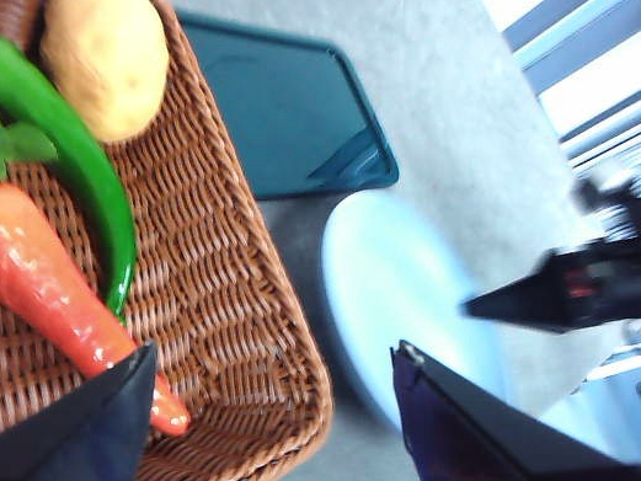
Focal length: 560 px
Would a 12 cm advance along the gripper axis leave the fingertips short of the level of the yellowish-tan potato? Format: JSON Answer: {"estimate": true}
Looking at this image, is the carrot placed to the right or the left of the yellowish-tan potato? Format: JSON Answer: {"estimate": "left"}
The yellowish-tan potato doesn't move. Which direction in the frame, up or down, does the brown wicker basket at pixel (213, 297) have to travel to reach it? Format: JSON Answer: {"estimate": "up"}
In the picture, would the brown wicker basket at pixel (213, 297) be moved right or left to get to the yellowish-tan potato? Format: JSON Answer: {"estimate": "left"}
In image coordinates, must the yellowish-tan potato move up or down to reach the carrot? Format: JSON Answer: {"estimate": "down"}
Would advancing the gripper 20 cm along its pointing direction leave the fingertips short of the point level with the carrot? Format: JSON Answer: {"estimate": false}
